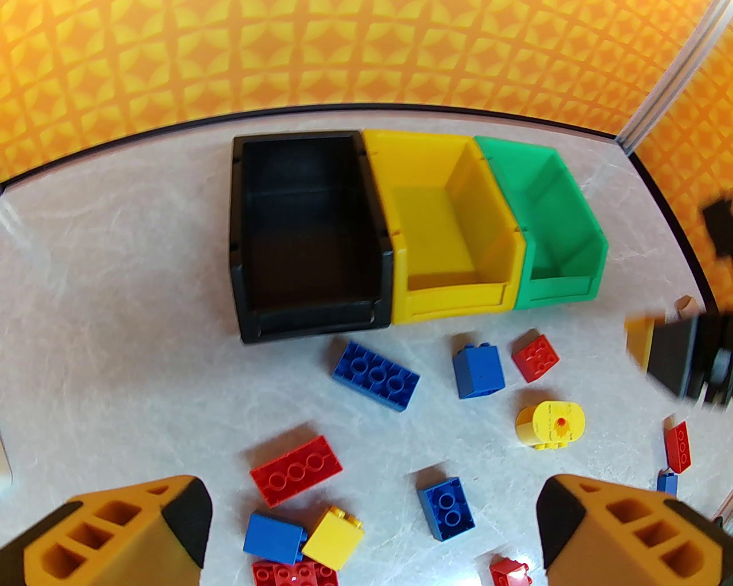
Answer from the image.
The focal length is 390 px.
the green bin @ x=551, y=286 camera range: 35cm
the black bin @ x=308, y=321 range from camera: 30cm
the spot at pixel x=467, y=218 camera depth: 39cm
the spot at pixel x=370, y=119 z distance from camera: 46cm
